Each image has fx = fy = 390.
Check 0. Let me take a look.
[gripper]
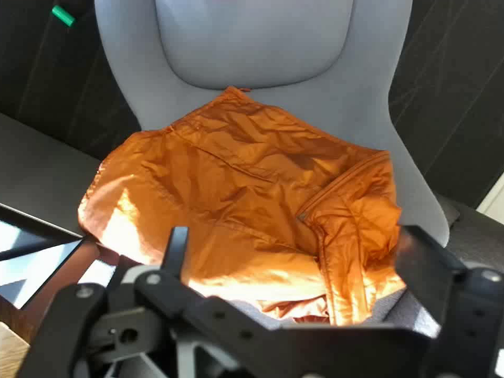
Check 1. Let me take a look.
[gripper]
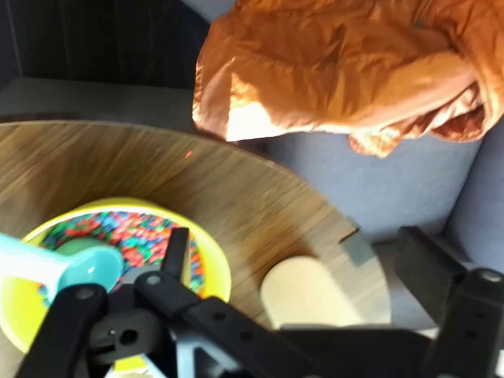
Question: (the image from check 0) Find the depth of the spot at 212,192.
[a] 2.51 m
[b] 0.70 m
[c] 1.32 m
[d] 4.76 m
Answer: b

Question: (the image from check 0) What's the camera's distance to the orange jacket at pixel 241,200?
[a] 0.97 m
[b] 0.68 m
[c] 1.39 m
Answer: b

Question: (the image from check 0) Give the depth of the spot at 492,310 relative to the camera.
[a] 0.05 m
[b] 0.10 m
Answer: b

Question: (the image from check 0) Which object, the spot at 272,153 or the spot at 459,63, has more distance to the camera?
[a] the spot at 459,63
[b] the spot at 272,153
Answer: a

